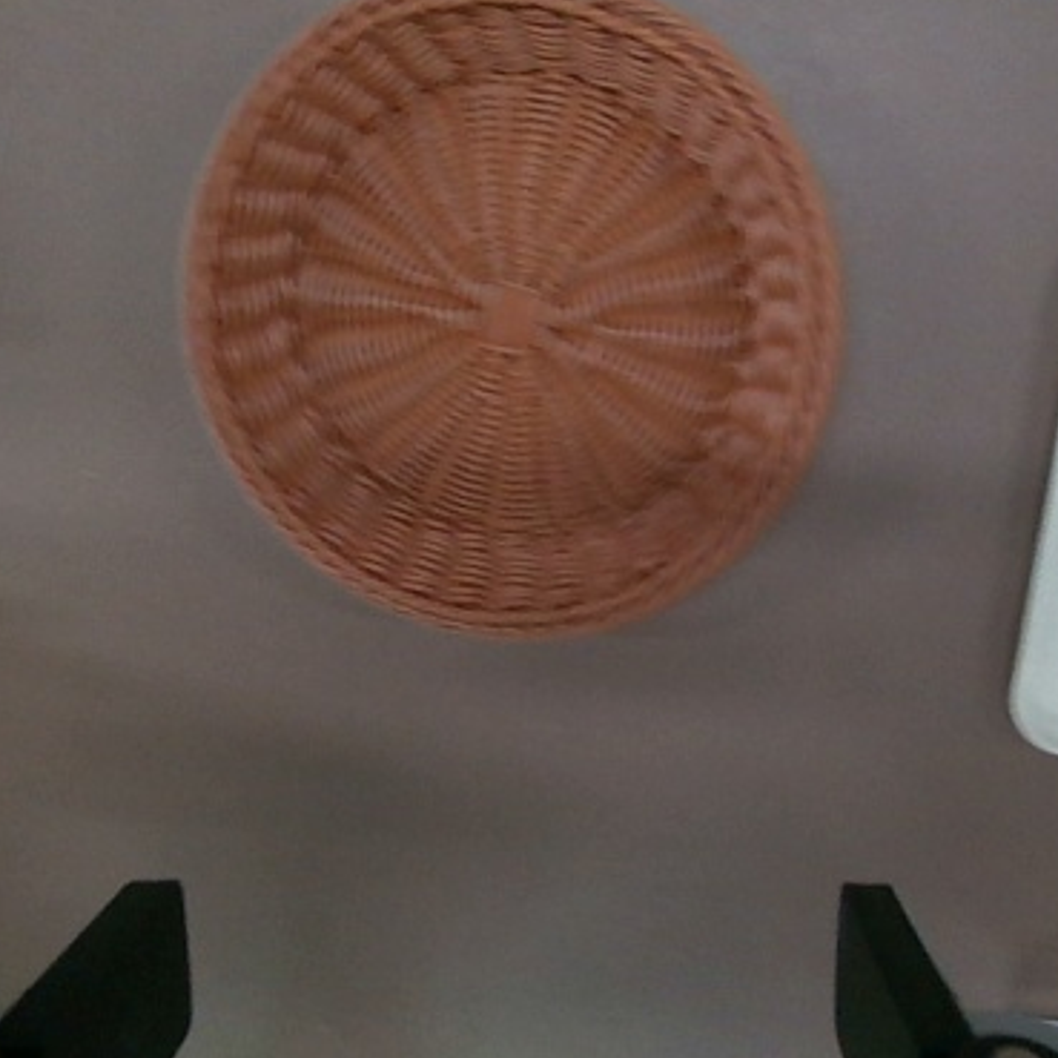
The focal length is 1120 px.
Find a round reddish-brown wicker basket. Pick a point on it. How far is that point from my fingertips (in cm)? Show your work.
Where the fingertips would meet: pixel (521, 901), depth ≈ 16.3 cm
Round reddish-brown wicker basket: pixel (517, 265), depth ≈ 52.2 cm
Ahead = object depth − fingertip depth = 52.2 − 16.3 = 35.9 cm
Right of the fingertips ≈ -2.9 cm
Down from the fingertips ≈ -18.4 cm
Total distance = √(ahead² + right² + down²) = √(35.9² + (-2.9)² + (-18.4)²) = 40.4 cm
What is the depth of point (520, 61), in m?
0.492
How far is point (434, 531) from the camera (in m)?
0.558
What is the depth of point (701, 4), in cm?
49.7
